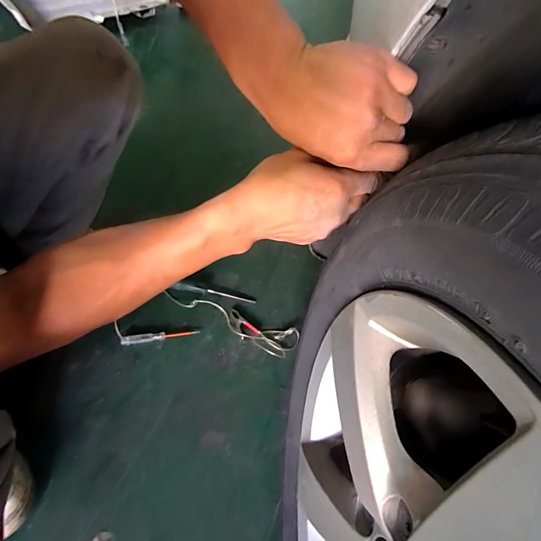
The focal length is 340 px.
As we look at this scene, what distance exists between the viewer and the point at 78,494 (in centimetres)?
47.9

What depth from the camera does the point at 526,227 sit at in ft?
0.418

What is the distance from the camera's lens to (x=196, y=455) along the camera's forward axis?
0.529 m

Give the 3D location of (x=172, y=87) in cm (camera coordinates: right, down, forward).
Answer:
(-37.4, -69.6, 130.1)

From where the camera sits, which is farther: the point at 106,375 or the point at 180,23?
the point at 180,23

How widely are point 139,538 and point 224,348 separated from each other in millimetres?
297

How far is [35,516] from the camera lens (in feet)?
1.499

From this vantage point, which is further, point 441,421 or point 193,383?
point 193,383

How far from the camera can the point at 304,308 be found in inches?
27.82

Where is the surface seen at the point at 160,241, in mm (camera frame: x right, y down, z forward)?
(-95, -25, 292)

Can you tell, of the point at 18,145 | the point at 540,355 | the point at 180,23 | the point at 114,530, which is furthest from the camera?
the point at 180,23

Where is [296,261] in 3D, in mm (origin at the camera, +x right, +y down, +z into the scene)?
(59, -20, 787)

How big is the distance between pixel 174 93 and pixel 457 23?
129.7cm

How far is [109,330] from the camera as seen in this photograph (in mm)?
646

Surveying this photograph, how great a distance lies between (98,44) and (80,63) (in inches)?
1.09

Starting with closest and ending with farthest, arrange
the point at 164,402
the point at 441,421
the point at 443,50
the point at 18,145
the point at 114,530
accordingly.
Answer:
the point at 443,50
the point at 441,421
the point at 18,145
the point at 114,530
the point at 164,402

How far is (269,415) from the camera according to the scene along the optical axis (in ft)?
1.893

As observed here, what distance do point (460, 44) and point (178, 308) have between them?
1.881 ft

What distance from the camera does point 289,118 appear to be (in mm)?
264

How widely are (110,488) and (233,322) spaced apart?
317mm

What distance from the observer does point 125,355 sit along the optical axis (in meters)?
0.604

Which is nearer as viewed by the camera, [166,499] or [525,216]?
[525,216]

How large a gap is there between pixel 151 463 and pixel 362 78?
56.4cm
